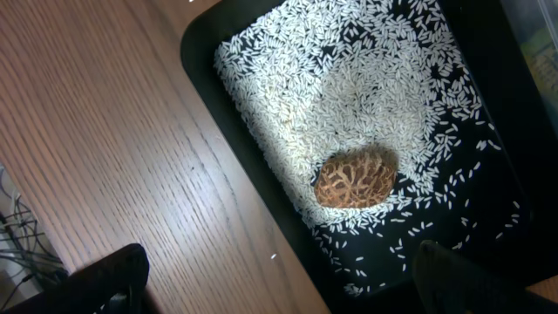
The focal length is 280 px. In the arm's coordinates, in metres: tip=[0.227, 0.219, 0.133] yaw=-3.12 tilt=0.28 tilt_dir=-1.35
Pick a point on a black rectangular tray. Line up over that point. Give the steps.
Black rectangular tray: pixel (521, 258)
Going straight down, the gripper lands at: (289, 168)
Gap right in the picture ≈ 0.187 m
Gap up in the picture ≈ -0.067 m
Picture right, in the arm's axes = (cos(yaw), sin(yaw)) = (cos(-3.12), sin(-3.12)) = (-1.000, -0.022)
Picture up, in the arm's axes = (-sin(yaw), cos(yaw)) = (0.022, -1.000)
Move = gap right × picture right + gap up × picture up = 0.187 × (-1.000, -0.022) + (-0.067) × (0.022, -1.000) = (-0.188, 0.063) m
New position = tip + move = (0.227, 0.219) + (-0.188, 0.063) = (0.039, 0.282) m
Distance to move = √((-0.188)² + 0.063²) = 0.198 m
Lined up to begin with (within 0.02 m)? 0.198 ≥ 0.02, so no
